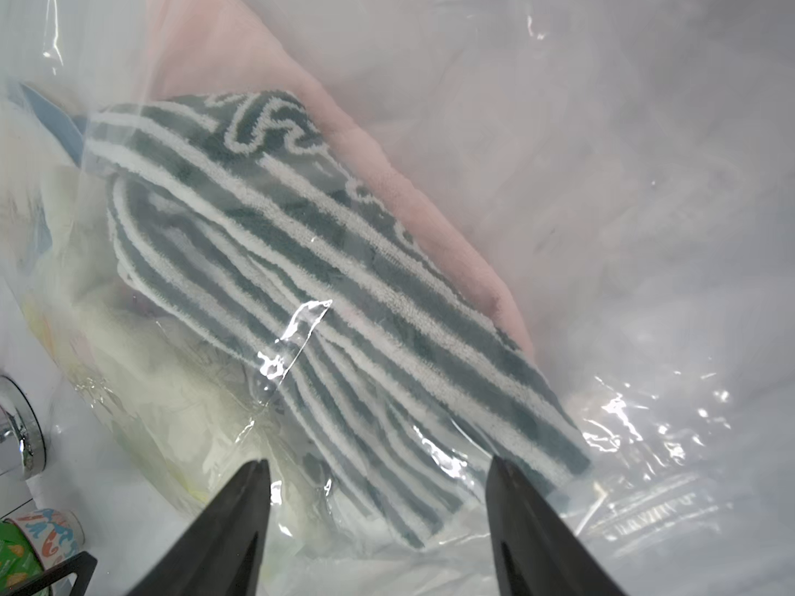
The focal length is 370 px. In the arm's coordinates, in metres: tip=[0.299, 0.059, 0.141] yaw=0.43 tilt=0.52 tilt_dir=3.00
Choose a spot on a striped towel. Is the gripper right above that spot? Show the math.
Striped towel: at (208, 175)
Going straight down, the gripper lands at: (479, 328)
Error right in the picture ≈ -0.101 m
Error up in the picture ≈ 0.076 m
Picture right, in the arm's axes = (cos(yaw), sin(yaw)) = (cos(0.43), sin(0.43)) = (0.909, 0.417)
Picture up, in the arm's axes = (-sin(yaw), cos(yaw)) = (-0.417, 0.909)
Move = error right × picture right + error up × picture up = -0.101 × (0.909, 0.417) + 0.076 × (-0.417, 0.909) = (-0.124, 0.027) m
New position = tip + move = (0.299, 0.059) + (-0.124, 0.027) = (0.175, 0.086) m
Distance to move = √((-0.124)² + 0.027²) = 0.127 m
Lined up (within 0.02 m)? 0.127 ≥ 0.02, so no
